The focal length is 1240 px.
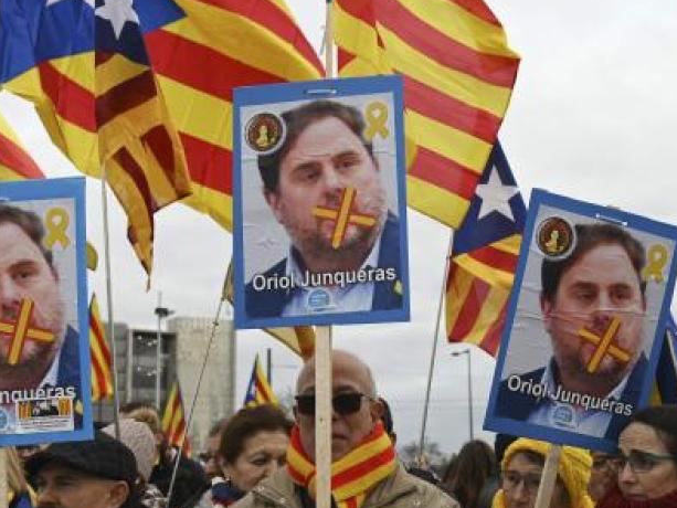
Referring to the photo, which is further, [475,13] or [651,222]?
[475,13]

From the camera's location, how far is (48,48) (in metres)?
6.65

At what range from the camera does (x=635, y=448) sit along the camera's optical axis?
3940mm

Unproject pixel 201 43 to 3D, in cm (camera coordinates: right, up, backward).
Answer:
(-76, 117, -701)

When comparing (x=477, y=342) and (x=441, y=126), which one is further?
(x=477, y=342)

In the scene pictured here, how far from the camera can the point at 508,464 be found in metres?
5.02

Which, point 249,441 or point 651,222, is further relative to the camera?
point 249,441

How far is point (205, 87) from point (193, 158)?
40 centimetres

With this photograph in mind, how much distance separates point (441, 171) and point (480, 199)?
2.08 meters

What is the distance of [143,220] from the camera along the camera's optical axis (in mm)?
6492

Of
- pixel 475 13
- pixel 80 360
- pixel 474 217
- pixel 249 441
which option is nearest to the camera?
pixel 80 360

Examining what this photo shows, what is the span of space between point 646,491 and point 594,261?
3.24ft

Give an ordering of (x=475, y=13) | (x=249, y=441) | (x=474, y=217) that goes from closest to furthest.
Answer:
(x=249, y=441), (x=475, y=13), (x=474, y=217)

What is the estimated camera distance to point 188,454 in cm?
1320

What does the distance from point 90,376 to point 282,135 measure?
107 cm

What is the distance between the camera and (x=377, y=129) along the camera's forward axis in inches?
170

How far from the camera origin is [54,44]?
6.63 meters

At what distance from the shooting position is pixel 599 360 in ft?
14.8

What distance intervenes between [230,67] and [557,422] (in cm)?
330

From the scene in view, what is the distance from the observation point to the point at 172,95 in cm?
700

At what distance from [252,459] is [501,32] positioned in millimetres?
2772

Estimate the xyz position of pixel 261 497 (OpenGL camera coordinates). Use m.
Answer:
(-0.26, -0.82, -4.18)

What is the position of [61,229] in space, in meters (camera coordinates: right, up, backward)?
(-0.90, 0.08, -4.07)
